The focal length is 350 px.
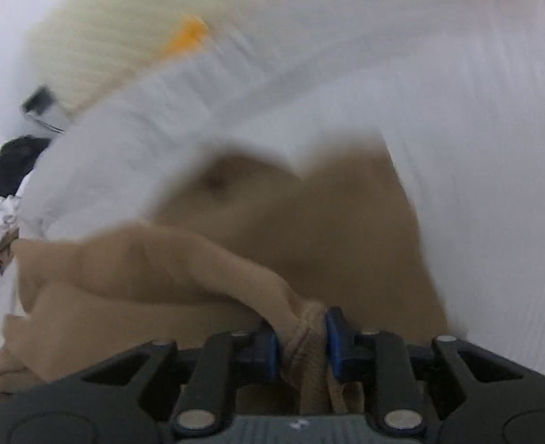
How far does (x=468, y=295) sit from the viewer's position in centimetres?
23.5

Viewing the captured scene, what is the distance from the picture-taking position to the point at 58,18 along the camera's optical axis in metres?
0.87

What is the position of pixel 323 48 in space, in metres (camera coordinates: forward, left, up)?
(0.580, -0.087, 0.312)

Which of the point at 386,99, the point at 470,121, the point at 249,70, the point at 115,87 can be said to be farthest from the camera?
the point at 115,87

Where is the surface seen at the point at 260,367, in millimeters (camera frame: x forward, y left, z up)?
(86, 4, -38)

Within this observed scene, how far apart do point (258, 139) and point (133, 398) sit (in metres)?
0.53

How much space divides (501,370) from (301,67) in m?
0.61

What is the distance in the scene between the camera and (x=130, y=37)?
3.001 ft

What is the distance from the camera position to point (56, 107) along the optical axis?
117.0 cm

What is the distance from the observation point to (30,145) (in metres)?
1.25

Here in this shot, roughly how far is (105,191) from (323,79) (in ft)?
1.64

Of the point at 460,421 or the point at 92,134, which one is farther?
the point at 92,134

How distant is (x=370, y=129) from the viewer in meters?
0.45

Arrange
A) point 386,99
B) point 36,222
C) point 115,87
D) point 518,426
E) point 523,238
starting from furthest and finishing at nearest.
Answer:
point 115,87 > point 36,222 > point 386,99 > point 523,238 > point 518,426

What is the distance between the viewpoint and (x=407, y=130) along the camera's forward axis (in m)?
0.41

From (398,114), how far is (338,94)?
0.414 feet

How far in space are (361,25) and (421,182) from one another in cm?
38.5

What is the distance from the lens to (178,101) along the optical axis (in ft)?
2.23

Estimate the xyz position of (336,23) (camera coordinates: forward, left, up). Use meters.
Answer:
(0.570, -0.110, 0.366)

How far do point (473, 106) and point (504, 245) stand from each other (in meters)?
0.23

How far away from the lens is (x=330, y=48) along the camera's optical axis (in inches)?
22.66

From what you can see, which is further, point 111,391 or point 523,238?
point 523,238

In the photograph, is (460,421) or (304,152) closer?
(460,421)
